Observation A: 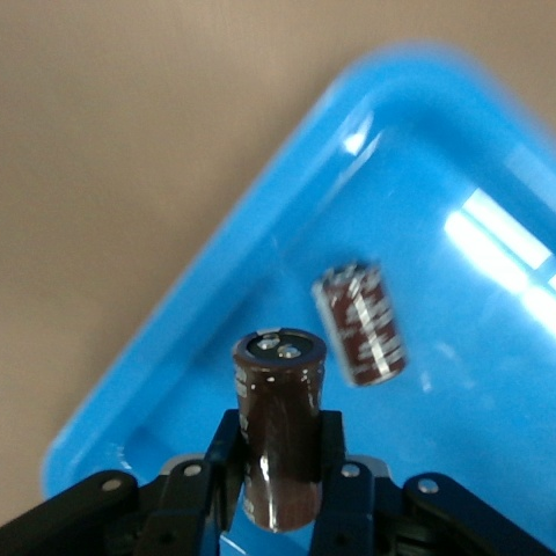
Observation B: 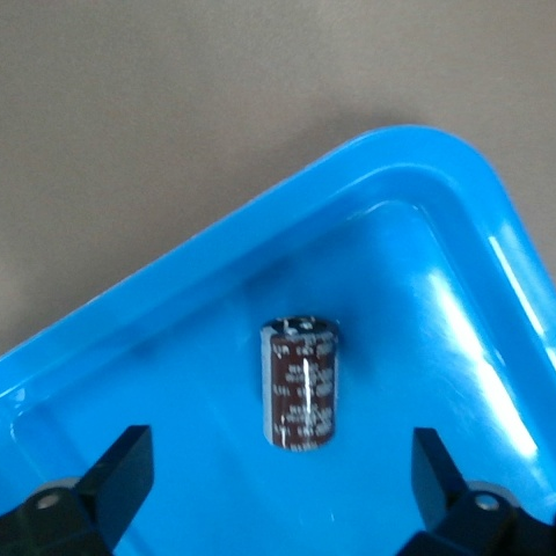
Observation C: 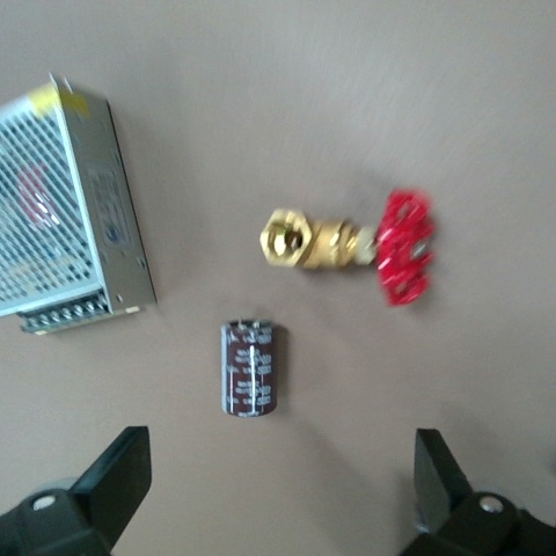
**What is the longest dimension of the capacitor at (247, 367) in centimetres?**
5.1 cm

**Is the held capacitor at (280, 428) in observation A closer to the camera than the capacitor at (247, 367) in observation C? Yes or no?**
yes

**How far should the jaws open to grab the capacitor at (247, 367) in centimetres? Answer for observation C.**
2.9 cm

